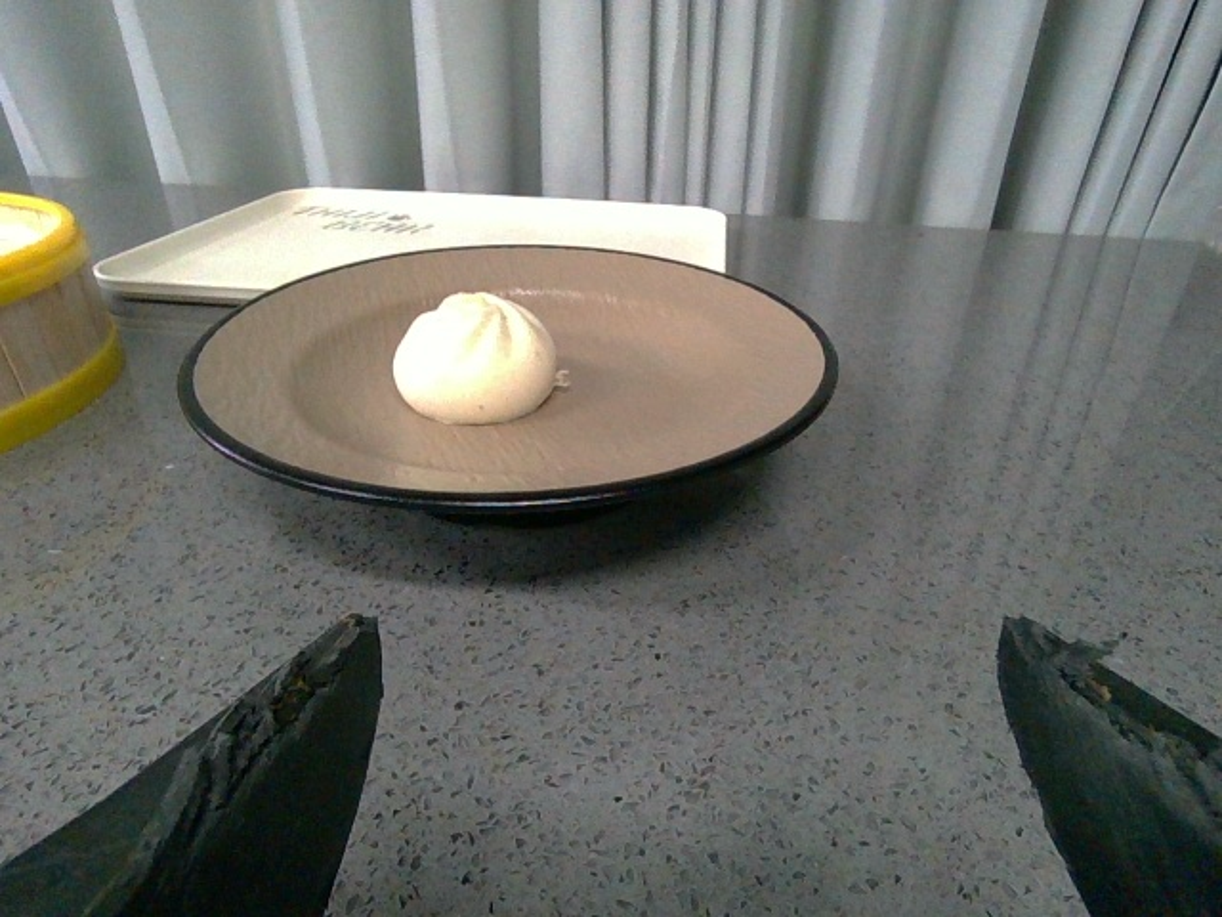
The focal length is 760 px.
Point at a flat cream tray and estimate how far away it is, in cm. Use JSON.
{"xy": [249, 239], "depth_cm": 57.9}
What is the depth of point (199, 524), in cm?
25.3
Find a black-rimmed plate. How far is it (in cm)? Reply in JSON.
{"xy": [669, 363], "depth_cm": 30.9}
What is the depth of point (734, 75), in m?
0.619
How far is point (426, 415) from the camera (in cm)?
26.4
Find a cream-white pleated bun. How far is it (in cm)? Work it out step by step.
Position in the image: (476, 358)
Endpoints: (394, 359), (556, 359)
Span in pixels = 556 - 394 = 162 px
True span ≈ 5.6 cm
Distance = focal length × true span / span in pixels = 760 × 5.6 / 162 = 26.3 cm
